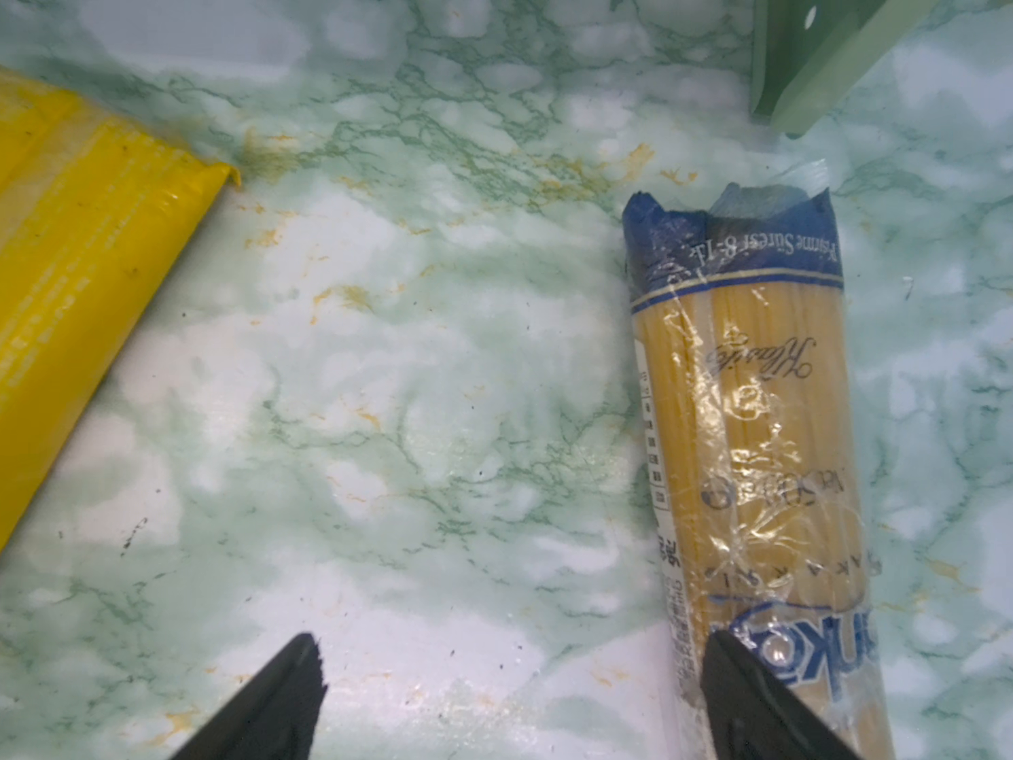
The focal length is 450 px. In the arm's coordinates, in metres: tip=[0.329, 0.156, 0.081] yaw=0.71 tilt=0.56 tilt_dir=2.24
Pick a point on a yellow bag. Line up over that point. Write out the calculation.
Yellow bag: pixel (9, 233)
Spot straight below the gripper: (498, 565)
Gap right in the image ≈ -0.149 m
Gap up in the image ≈ 0.102 m
Image right, in the arm's axes = (cos(yaw), sin(yaw)) = (cos(0.71), sin(0.71)) = (0.758, 0.652)
Image up, in the arm's axes = (-sin(yaw), cos(yaw)) = (-0.652, 0.758)
Move = gap right × image right + gap up × image up = -0.149 × (0.758, 0.652) + 0.102 × (-0.652, 0.758) = (-0.179, -0.020) m
New position = tip + move = (0.329, 0.156) + (-0.179, -0.020) = (0.150, 0.136) m
Length of the move = √((-0.179)² + (-0.020)²) = 0.180 m
Lined up before the move (within 0.02 m)? 0.180 ≥ 0.02, so no
